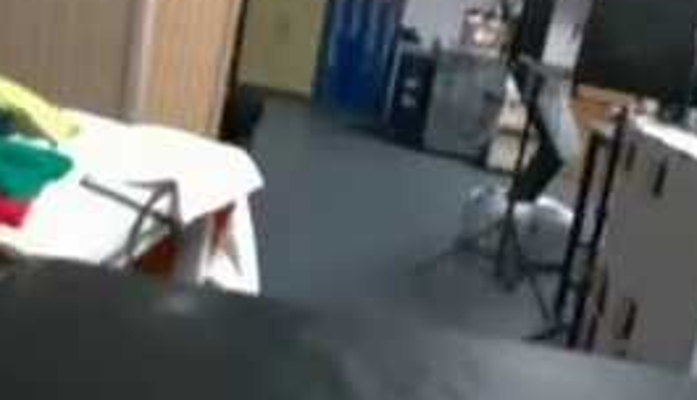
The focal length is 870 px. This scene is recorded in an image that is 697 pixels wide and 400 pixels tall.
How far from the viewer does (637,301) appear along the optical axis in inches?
66.60

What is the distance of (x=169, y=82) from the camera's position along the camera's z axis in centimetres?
240.9

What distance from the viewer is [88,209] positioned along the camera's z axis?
0.85 m

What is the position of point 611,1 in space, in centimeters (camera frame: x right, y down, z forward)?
(68.6, -51.8, 220.1)

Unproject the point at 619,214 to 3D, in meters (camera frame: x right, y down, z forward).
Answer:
(0.624, 0.033, 1.929)

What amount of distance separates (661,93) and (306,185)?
8.586 ft

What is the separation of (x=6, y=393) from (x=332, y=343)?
214 millimetres

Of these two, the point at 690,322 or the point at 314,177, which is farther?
the point at 314,177

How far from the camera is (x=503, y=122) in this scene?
5.72 meters

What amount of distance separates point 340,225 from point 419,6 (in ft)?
10.88

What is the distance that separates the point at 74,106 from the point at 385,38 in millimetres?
4827

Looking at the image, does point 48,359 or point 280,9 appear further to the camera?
point 280,9

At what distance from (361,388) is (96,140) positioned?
671mm

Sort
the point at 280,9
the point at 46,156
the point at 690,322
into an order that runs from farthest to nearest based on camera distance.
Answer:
the point at 280,9, the point at 690,322, the point at 46,156

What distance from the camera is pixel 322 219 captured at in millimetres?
4003

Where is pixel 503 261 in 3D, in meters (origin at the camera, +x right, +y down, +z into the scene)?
(0.665, 0.263, 3.629)

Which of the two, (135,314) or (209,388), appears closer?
(209,388)

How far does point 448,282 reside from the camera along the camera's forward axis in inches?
133.50

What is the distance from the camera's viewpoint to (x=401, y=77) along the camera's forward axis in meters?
6.61

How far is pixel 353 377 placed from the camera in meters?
0.57

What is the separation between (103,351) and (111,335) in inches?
0.91

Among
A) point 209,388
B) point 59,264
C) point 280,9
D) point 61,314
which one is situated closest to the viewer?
point 209,388

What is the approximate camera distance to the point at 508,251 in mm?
3603
